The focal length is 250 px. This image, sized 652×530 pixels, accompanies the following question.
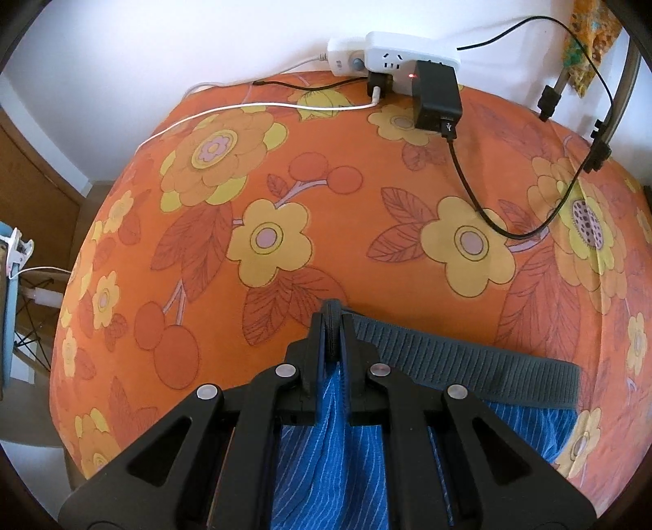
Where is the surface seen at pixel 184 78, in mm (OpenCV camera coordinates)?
(-258, -323, 313)

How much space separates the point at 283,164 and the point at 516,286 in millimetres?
206

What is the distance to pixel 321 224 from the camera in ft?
0.568

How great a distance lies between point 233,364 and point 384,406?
0.112 m

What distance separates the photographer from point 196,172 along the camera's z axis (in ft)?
0.739

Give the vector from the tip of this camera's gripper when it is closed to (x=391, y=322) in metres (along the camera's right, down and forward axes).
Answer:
(0.036, 0.002, 0.011)

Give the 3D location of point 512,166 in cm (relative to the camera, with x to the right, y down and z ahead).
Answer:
(16.8, -8.3, 17.2)

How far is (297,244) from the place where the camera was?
17.0 cm

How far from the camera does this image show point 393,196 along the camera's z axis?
17.4 cm

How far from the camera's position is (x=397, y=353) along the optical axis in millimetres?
123

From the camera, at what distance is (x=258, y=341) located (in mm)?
147

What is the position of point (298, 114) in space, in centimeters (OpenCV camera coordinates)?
(-3.0, -15.1, 23.4)

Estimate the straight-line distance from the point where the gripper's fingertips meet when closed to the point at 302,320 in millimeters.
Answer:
25

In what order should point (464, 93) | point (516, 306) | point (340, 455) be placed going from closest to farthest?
1. point (340, 455)
2. point (516, 306)
3. point (464, 93)

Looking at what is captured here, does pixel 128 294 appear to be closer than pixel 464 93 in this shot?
Yes

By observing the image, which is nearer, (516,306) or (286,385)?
(286,385)

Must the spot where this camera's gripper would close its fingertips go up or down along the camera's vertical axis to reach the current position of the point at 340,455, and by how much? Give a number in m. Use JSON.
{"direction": "down", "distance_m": 0.064}

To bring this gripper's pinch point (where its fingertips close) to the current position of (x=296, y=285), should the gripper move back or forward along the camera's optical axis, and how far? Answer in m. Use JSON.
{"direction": "forward", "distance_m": 0.029}

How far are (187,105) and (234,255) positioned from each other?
0.337 m

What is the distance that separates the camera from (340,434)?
0.334ft

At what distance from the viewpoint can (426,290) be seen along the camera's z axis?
0.144 m

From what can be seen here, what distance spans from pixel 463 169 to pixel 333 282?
14.0 cm

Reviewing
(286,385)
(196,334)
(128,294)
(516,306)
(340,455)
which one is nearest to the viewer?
(286,385)

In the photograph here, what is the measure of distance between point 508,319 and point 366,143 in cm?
17.7

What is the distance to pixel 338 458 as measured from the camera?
98mm

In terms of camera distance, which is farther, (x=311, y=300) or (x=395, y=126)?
(x=395, y=126)

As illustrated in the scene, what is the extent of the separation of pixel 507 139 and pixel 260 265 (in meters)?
0.263
